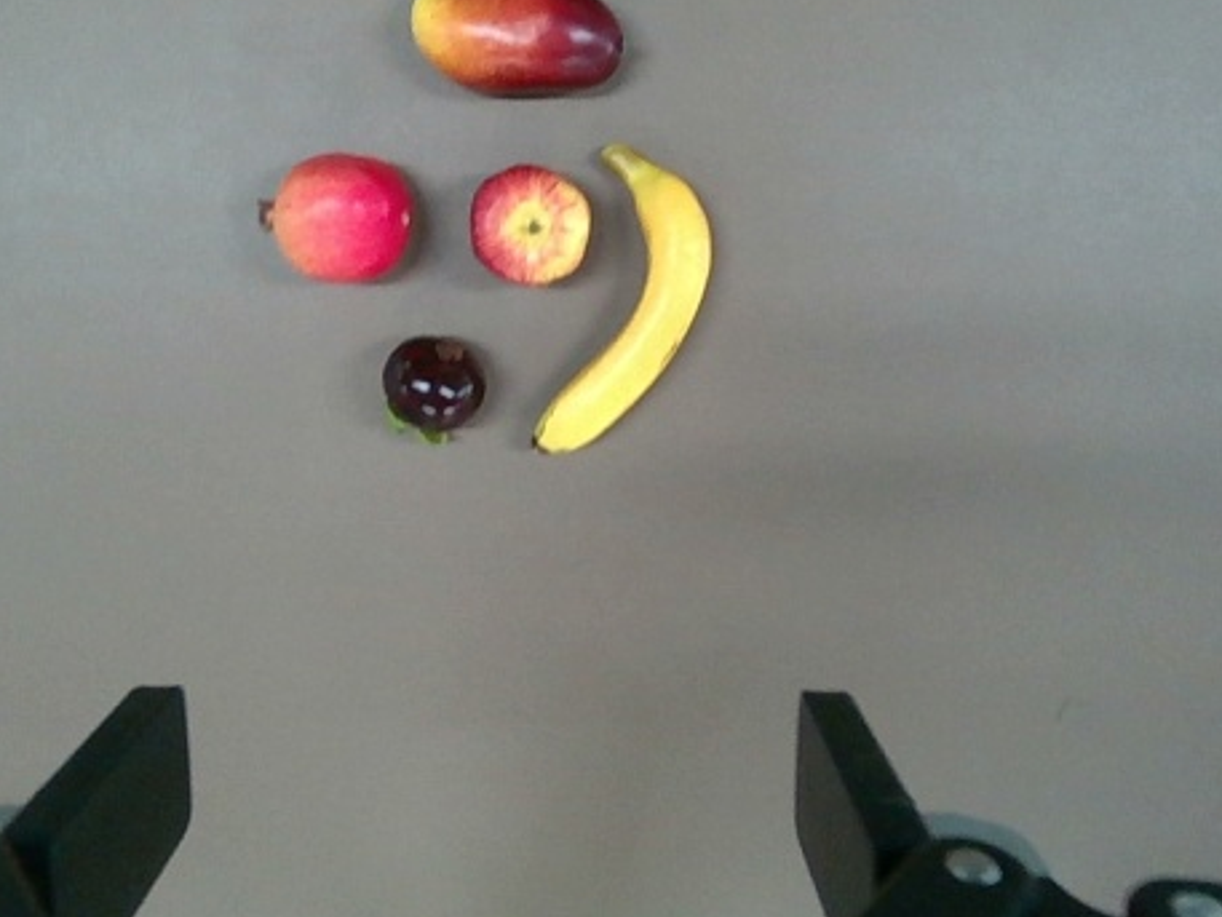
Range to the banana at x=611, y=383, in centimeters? 62.1 cm from the camera.
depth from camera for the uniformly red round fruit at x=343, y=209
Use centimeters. Close to 57.2 cm.
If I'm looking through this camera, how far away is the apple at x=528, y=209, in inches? Looks like 22.9 in.
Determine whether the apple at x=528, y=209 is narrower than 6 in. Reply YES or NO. YES
